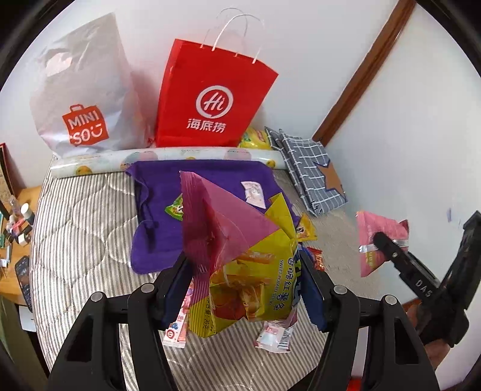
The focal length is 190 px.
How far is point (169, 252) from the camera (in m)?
0.25
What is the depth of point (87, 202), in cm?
26.1
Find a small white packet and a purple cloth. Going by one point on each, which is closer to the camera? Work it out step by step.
Small white packet: at (254, 194), depth ≈ 43.2 cm
Purple cloth: at (158, 195), depth ≈ 33.9 cm
Compare the depths: 33.9 < 43.2
Closer: purple cloth
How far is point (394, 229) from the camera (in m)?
0.17
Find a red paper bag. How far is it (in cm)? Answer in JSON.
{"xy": [210, 96], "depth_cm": 34.7}
